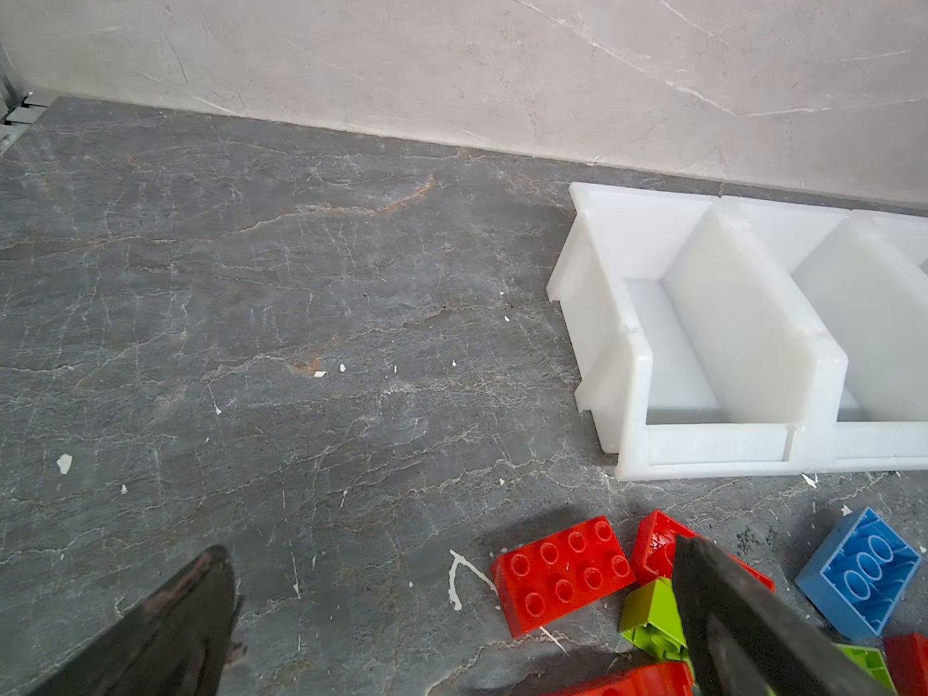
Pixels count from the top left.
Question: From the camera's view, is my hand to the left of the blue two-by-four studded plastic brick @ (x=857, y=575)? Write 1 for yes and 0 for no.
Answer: 1

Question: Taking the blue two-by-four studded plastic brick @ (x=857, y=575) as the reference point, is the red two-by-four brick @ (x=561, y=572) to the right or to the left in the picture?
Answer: Left.

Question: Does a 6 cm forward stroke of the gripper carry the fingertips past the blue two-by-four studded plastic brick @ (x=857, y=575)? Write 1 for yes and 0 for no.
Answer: 0

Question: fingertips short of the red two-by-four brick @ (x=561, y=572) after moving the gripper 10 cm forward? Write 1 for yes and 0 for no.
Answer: 0

